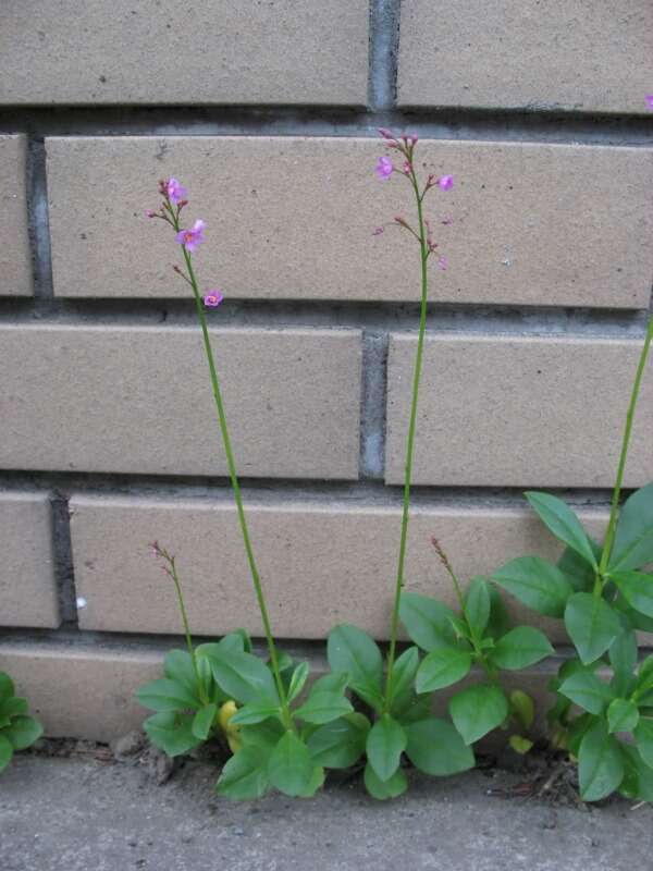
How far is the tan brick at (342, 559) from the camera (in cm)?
45.4
